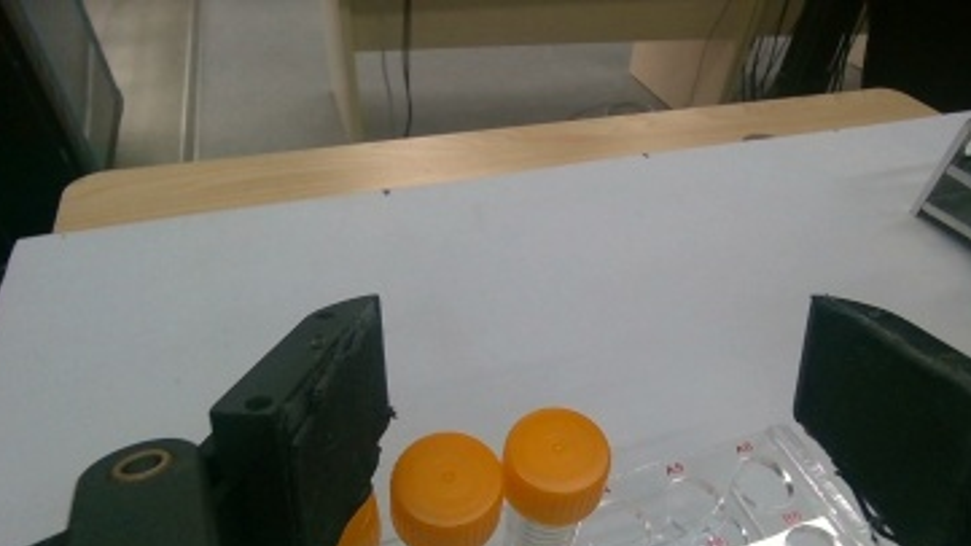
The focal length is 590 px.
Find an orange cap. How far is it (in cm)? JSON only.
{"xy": [558, 453], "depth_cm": 11.1}
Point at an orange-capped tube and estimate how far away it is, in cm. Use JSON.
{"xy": [447, 469], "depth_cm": 10.6}
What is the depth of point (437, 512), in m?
0.100
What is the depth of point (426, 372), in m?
0.279
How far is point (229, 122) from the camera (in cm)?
178.4
